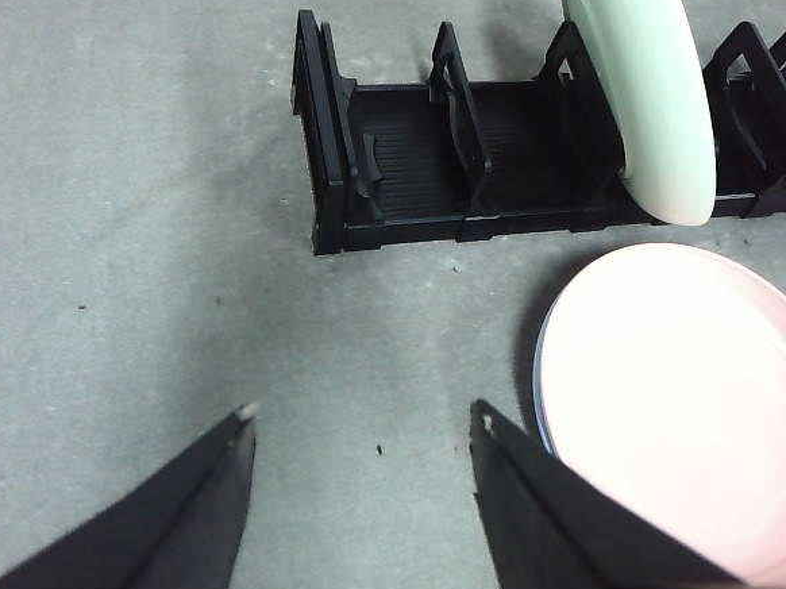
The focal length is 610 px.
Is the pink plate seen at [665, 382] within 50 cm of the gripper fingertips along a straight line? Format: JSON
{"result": true}
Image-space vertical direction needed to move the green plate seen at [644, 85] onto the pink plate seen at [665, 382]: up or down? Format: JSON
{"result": "down"}
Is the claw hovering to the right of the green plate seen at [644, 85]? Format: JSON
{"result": false}
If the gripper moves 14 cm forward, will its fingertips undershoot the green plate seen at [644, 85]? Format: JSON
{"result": true}
